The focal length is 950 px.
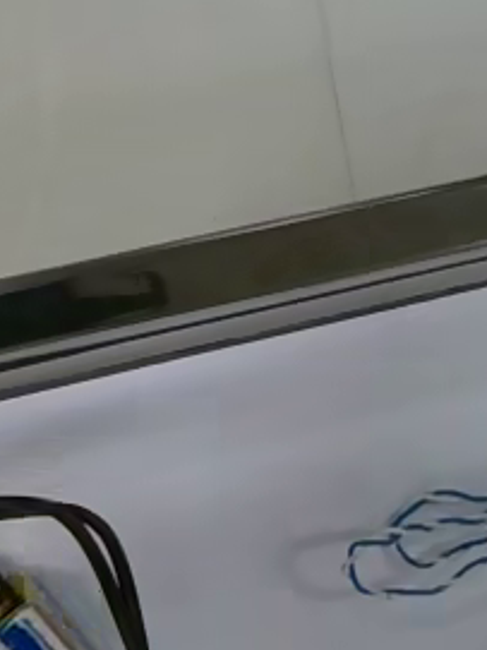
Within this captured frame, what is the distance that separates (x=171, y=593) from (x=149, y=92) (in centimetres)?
10.3

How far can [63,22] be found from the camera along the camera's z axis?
7.05 inches

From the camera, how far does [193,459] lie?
0.20 meters

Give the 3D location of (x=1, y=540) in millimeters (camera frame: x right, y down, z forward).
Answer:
(-49, 44, 187)

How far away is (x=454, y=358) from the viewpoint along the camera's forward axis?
8.09 inches

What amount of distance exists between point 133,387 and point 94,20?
0.07 meters

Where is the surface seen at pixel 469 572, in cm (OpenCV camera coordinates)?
(4.9, 5.5, 21.3)

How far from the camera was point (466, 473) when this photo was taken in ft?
0.69

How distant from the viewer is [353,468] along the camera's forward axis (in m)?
0.20

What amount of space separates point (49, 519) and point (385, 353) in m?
0.08

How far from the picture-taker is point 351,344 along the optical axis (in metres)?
0.20

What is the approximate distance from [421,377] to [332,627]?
58 mm

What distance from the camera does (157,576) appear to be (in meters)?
0.20

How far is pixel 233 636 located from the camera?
0.20 m

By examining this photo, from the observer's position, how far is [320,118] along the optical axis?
0.19 metres

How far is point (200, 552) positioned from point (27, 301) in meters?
0.07

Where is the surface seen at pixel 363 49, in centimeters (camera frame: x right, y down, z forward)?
(2.4, -5.6, 19.4)
